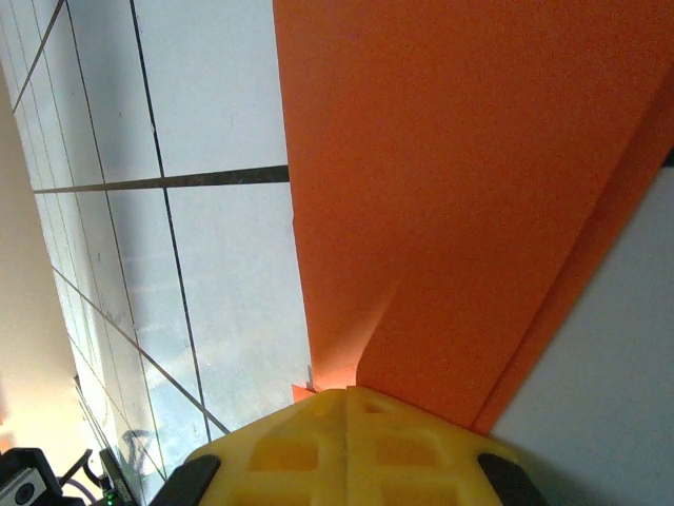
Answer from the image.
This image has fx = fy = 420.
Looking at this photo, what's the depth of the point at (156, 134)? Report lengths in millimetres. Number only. 158
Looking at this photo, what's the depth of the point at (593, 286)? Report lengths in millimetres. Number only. 52
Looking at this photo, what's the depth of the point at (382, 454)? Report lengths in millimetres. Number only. 70
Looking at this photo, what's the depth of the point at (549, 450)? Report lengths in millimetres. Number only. 62
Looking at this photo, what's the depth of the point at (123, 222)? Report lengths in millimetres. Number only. 223
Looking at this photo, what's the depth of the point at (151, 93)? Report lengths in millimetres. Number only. 152
